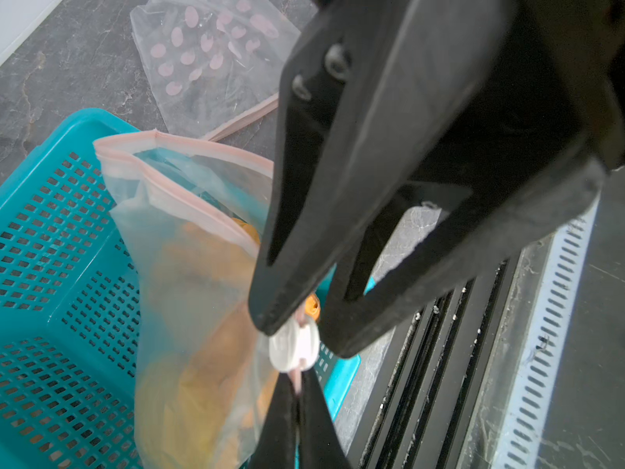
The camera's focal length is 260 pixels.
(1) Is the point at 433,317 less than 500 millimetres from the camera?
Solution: yes
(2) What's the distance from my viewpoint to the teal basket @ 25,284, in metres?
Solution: 0.267 metres
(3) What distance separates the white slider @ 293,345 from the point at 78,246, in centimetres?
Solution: 34.8 centimetres
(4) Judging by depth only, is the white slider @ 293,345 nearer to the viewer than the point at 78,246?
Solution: yes
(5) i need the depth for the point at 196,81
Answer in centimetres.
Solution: 39.6 centimetres
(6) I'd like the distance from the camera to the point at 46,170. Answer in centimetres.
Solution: 24.6 centimetres
